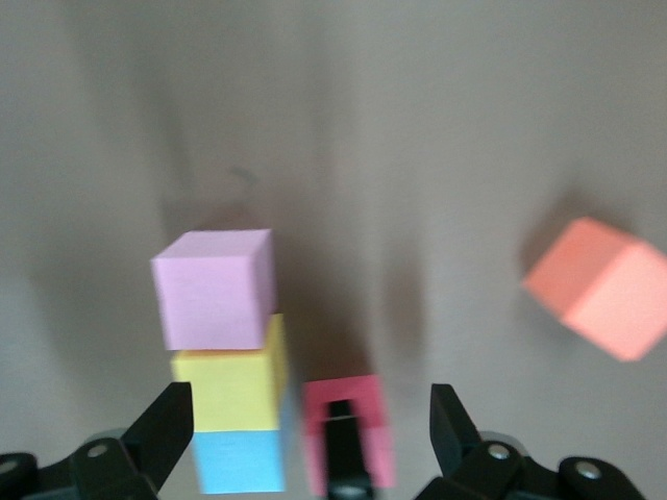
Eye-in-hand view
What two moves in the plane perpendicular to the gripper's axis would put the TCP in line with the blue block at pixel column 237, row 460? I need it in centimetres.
The sideways and vertical offset from the gripper's axis to the blue block at pixel column 237, row 460 is 6.0 centimetres left and 9.2 centimetres down.
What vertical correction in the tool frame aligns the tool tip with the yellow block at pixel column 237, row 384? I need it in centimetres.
For the arm to point straight at the yellow block at pixel column 237, row 384, its up/down shift in the gripper's own frame is 3.1 centimetres down.
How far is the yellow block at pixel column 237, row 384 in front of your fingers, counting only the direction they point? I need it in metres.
0.095 metres forward.
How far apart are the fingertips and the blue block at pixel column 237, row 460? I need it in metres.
The gap is 0.155 metres.
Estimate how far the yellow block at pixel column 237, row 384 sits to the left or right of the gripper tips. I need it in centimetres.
5.5 centimetres left or so.
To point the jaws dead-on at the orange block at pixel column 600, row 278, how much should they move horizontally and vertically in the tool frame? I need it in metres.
Move the gripper 0.171 metres right and 0.040 metres up.
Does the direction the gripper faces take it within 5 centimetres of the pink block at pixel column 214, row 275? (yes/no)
no
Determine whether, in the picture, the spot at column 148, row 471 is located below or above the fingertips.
In the picture, the spot at column 148, row 471 is below the fingertips.
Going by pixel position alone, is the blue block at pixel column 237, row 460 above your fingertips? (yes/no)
No.
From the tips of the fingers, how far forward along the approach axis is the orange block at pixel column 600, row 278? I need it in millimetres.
Approximately 84 millimetres.
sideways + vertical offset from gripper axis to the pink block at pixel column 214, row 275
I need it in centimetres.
To line the gripper up with the pink block at pixel column 214, row 275 in its own frame, it should move 6.1 centimetres left and 4.3 centimetres up.
